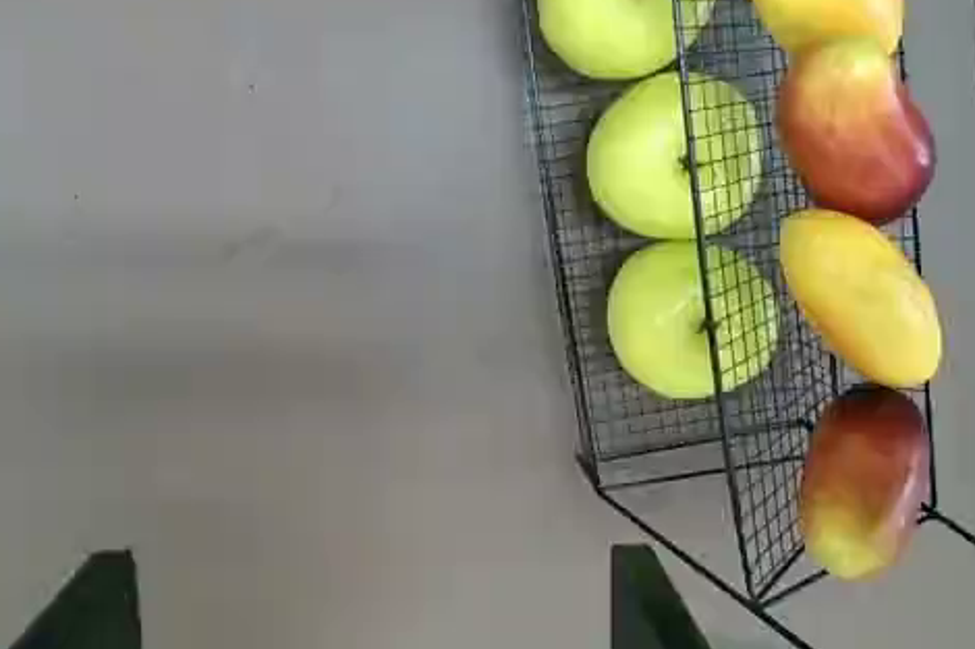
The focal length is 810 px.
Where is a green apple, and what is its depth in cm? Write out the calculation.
Pixel: (642, 173)
Opposite edges: (588, 155), (762, 155)
Span in the image = 762 − 588 = 174 px
Actual span ≈ 10.7 cm
Depth = focal length × actual span / span in the image = 810 × 10.7 / 174 = 49.8 cm
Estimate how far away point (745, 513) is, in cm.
61.5
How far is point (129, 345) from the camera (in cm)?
59.6
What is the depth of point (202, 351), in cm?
59.7
